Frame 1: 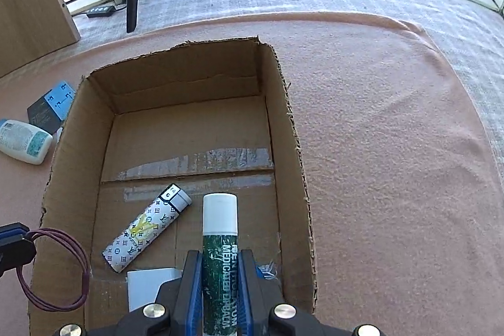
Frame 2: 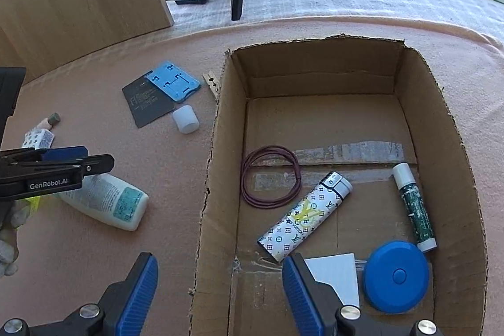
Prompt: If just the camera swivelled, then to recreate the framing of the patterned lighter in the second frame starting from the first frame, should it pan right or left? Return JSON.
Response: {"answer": "left"}

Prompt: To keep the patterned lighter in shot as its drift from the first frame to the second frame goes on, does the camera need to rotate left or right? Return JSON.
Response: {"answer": "right"}

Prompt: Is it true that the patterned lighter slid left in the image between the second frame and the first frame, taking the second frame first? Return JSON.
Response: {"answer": "yes"}

